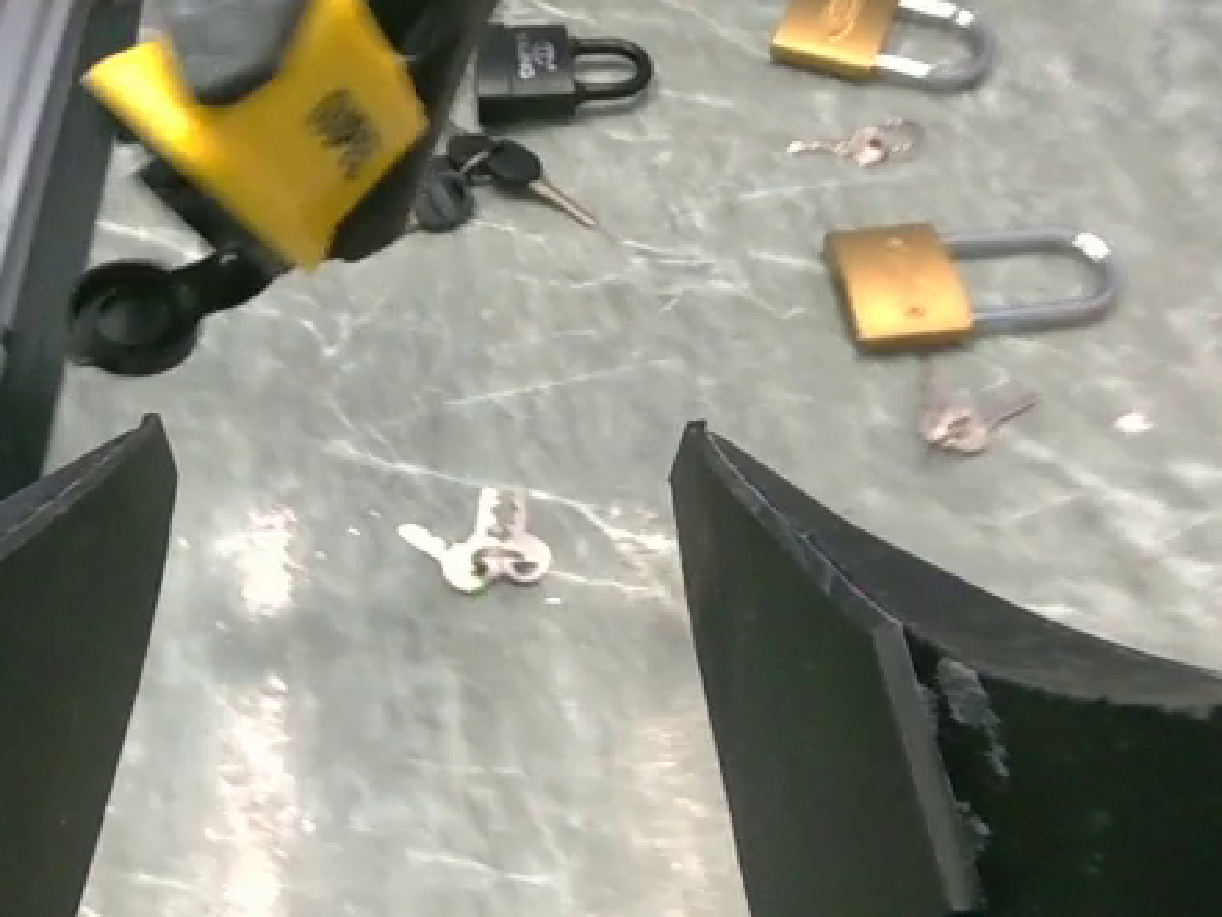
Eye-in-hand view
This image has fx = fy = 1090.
Query: Report the longest visible dimension of the brass padlock located at column 901, row 289.
[1] 0.03 m
[2] 0.12 m
[3] 0.06 m
[4] 0.26 m
Result: [2] 0.12 m
Query: How far does the camera sit from the brass padlock located at column 901, row 289?
[1] 0.21 m
[2] 0.92 m
[3] 0.44 m
[4] 0.10 m
Result: [3] 0.44 m
